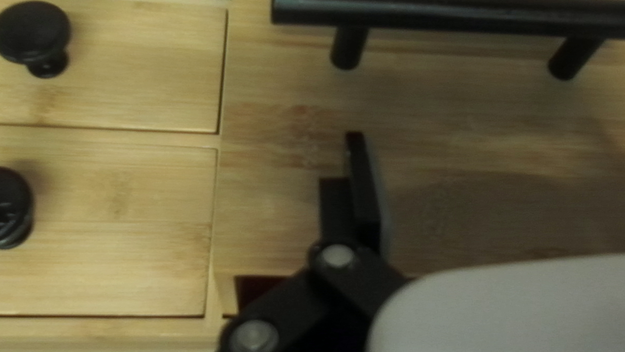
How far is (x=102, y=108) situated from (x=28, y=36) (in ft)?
0.130

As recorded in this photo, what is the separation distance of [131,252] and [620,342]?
0.587 feet

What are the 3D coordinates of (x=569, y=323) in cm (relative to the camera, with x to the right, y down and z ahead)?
(3.6, 2.0, 7.6)

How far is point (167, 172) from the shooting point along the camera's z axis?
0.749 ft

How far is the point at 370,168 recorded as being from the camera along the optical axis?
0.433ft

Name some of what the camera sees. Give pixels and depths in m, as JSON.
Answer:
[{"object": "bar handle", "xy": [471, 10], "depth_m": 0.153}]

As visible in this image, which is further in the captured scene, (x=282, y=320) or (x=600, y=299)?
(x=282, y=320)

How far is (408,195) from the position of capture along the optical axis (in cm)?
16.3

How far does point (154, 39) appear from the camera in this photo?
0.832ft

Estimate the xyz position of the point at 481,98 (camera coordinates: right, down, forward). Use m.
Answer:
(0.056, -0.026, 0.179)

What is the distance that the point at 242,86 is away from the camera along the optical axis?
0.573 ft

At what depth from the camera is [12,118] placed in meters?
0.230

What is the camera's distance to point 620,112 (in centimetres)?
18.1

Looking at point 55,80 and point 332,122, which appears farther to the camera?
point 55,80

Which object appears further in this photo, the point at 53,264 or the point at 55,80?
the point at 55,80

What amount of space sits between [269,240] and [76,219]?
0.101 metres

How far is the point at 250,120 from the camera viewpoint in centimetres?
17.0

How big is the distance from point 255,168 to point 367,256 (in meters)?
0.063
